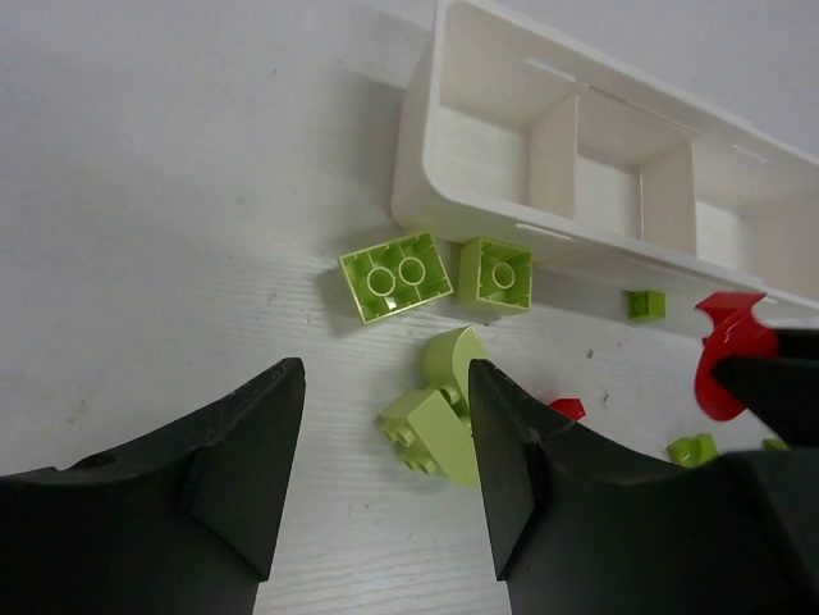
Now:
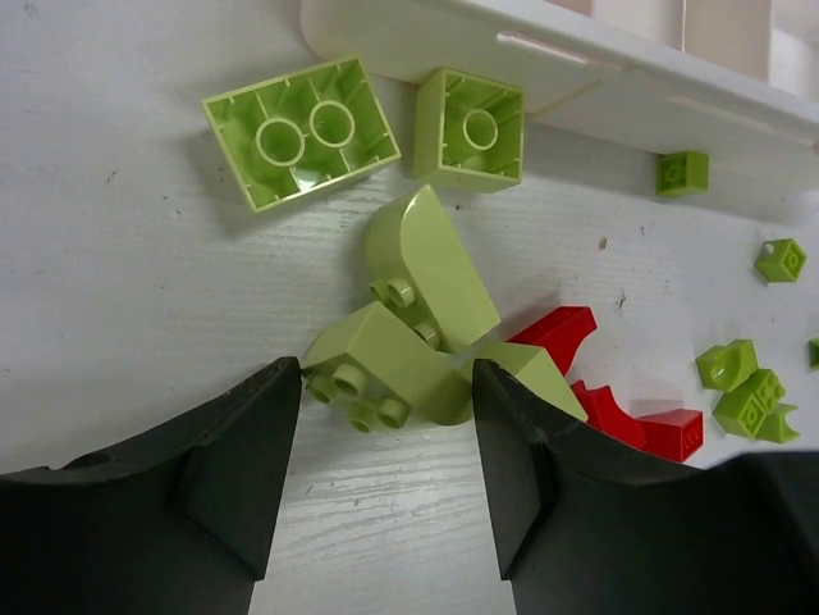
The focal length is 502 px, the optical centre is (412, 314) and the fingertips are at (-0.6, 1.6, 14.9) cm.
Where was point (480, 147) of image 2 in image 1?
[503, 287]
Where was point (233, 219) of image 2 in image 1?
[340, 326]
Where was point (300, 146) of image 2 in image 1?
[392, 284]
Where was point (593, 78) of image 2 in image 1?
[577, 247]
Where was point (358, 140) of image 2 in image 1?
[426, 281]
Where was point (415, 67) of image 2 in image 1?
[462, 235]
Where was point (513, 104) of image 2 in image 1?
[525, 259]
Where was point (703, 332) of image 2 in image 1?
[672, 425]
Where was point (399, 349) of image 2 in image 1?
[443, 427]
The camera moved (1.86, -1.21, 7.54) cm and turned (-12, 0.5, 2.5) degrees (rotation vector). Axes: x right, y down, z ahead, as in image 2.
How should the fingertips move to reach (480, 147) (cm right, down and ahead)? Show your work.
Match in image 1: (503, 287)
Lens distortion: small
Corrected for the turn = (503, 287) rotated by (12, -0.5, -2.5) degrees = (498, 175)
Disparity in y = 175 - 147 = 28 px
Pixels from centre = 175 - 314 = -139 px
Depth = (focal length · move down - pixels from centre · move ahead) / disparity = (502 · (-1.21) - (-139) · 7.54) / 28 = (-607.42 - (-1048.06)) / 28 = 440.64 / 28 = 15.7 cm
Right of the camera = (x - centre x) · depth / focal length = (480 - 412) · 15.7 / 502 = 2.1 cm
Down from the camera = (y - centre y) · depth / focal length = (147 - 314) · 15.7 / 502 = -5.2 cm
Offset = (right, down, depth) - fingertips = (2.1, -5.2, 15.7) - (-0.6, 1.6, 14.9) = (2.7, -6.8, 0.8) cm
Between the fingers? no
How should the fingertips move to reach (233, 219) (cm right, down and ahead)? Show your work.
Match in image 1: (340, 326)
Lens distortion: small
Corrected for the turn = (340, 326) rotated by (12, -0.5, -2.5) degrees = (333, 223)
Disparity in x = 333 - 233 = 100 px
Pixels from centre = 333 - 412 = -79 px
Depth = (focal length · move right - pixels from centre · move ahead) / disparity = (502 · 1.86 - (-79) · 7.54) / 100 = (933.72 - (-595.66)) / 100 = 1529.38 / 100 = 15.3 cm
Right of the camera = (x - centre x) · depth / focal length = (233 - 412) · 15.3 / 502 = -5.5 cm
Down from the camera = (y - centre y) · depth / focal length = (219 - 314) · 15.3 / 502 = -2.9 cm
Offset = (right, down, depth) - fingertips = (-5.5, -2.9, 15.3) - (-0.6, 1.6, 14.9) = (-4.9, -4.5, 0.4) cm
Between the fingers? no
